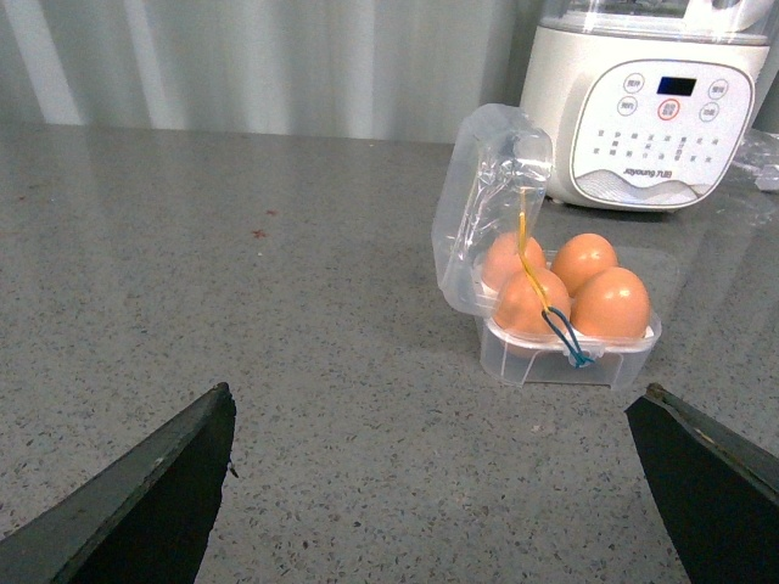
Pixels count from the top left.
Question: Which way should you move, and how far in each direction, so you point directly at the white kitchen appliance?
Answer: 8.3 inches right / 0.7 inches up

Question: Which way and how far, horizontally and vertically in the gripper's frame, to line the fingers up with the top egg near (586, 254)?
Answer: 4.4 inches right / 2.1 inches down

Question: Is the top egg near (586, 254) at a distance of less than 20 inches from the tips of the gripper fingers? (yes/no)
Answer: yes

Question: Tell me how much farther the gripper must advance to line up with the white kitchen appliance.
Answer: 14.9 inches

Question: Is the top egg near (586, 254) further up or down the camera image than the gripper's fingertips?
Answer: up

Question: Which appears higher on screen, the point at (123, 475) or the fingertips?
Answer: the fingertips

